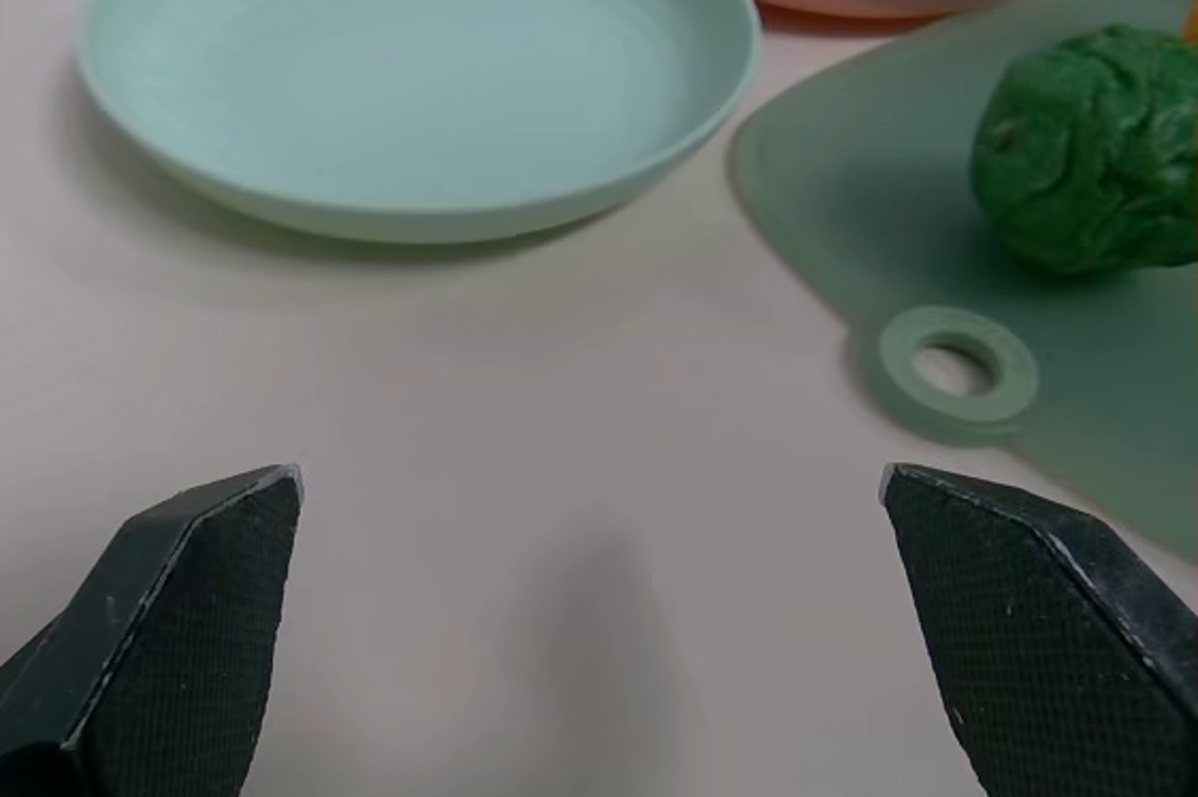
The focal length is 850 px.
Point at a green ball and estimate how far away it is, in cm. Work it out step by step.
Location: (1086, 148)
Edges: (1083, 33), (1083, 278)
Span in the image = 278 - 33 = 245 px
Physical span ≈ 5.4 cm
Depth = focal length * physical span / span in the image = 850 * 5.4 / 245 = 18.7 cm
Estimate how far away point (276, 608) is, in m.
0.09
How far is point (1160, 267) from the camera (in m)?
0.19
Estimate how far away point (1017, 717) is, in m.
0.08
